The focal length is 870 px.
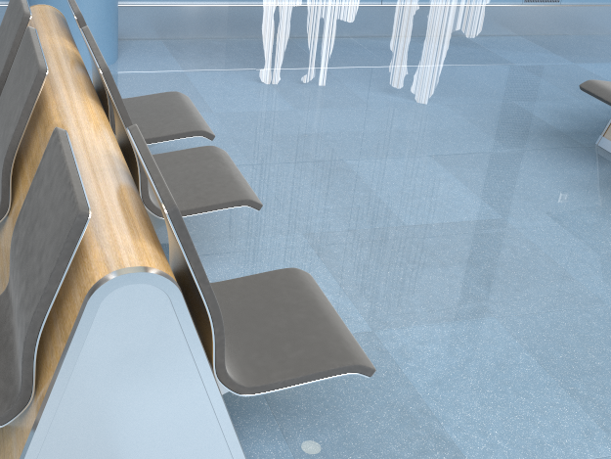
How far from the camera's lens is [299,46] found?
6.31 m

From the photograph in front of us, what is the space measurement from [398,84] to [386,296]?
7.86ft

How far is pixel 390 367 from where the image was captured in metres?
2.93

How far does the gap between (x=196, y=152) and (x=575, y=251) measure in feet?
5.57

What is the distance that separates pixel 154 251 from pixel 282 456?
0.88 meters

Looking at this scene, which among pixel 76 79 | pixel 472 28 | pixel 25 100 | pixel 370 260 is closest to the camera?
pixel 25 100

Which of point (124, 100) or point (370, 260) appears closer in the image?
point (370, 260)

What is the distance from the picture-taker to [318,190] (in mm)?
4120

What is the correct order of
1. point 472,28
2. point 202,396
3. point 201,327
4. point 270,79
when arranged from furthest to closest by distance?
point 270,79, point 472,28, point 201,327, point 202,396

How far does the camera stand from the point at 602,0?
24.1ft

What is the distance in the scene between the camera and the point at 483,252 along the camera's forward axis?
12.3 feet

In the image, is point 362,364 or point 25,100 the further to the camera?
point 25,100

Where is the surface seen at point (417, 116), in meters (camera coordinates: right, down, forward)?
(0.66, -0.66, 5.19)

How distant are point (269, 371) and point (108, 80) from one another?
106 cm

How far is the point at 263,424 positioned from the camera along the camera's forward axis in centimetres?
259

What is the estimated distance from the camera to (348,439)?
8.46 ft

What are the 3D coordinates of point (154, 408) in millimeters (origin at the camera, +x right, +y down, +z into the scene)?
(-343, 408, 1960)

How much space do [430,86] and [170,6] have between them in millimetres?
1982

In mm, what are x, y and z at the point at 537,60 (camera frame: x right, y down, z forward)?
(1705, -1251, 6559)

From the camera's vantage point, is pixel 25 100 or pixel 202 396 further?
pixel 25 100

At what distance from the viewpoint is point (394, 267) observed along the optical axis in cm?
353

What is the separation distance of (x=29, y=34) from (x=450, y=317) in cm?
180

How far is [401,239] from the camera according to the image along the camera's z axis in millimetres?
3761
